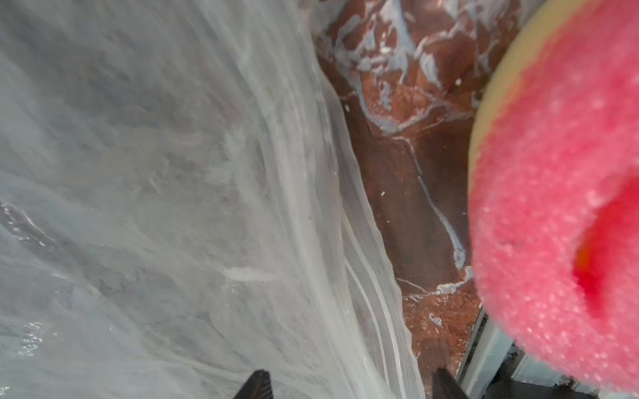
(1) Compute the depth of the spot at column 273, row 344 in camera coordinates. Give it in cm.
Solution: roughly 18.3 centimeters
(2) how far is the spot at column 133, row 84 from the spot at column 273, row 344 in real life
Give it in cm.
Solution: roughly 14.3 centimeters
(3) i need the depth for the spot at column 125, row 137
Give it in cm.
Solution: roughly 12.0 centimeters
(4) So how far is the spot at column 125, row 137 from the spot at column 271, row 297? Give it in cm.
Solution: roughly 9.0 centimeters
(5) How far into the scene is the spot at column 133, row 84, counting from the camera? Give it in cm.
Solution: roughly 10.6 centimeters
